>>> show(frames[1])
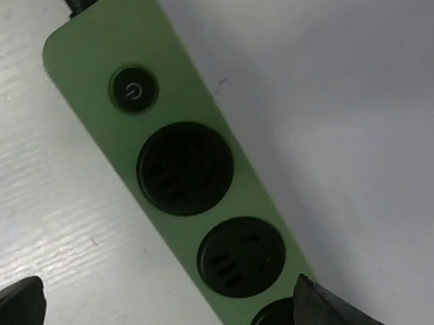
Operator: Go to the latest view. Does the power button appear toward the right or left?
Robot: left
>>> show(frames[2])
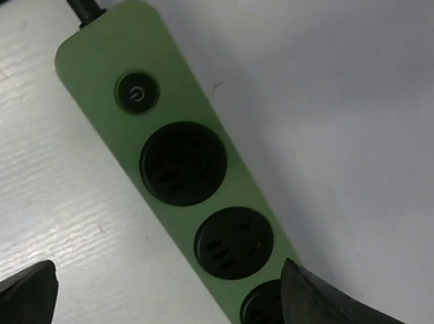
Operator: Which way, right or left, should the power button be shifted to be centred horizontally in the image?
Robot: right
